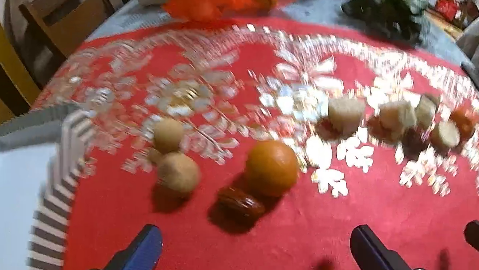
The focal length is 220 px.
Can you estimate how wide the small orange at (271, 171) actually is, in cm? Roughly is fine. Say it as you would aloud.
Three centimetres
